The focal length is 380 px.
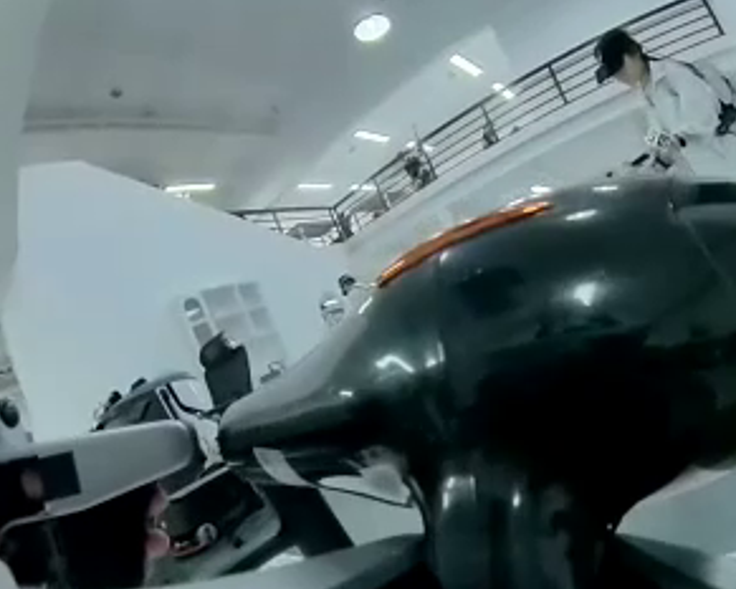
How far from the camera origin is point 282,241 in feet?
17.482

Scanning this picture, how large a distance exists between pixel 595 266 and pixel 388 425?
6.2 cm

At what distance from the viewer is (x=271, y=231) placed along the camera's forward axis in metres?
5.253

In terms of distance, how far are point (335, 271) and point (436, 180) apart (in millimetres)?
2235

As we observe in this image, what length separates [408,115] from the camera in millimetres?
7336

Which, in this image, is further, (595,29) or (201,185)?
(201,185)

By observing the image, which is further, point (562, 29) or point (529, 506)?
point (562, 29)

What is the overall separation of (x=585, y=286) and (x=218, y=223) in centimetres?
497.2

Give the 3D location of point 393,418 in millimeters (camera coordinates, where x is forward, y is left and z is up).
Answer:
(90, -5, -30)

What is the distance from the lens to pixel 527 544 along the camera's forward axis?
0.208 feet

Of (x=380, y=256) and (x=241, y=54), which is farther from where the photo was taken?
(x=380, y=256)

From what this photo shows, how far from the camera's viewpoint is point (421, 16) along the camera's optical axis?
5.614 meters

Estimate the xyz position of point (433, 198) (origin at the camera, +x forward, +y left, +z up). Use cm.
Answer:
(637.4, -104.7, 164.4)

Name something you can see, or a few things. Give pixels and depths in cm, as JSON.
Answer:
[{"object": "hair dryer", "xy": [585, 345], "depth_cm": 6.4}]

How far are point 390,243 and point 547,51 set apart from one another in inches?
166.94

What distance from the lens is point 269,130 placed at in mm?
7582

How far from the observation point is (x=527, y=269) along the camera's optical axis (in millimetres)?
76

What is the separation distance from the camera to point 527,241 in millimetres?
79
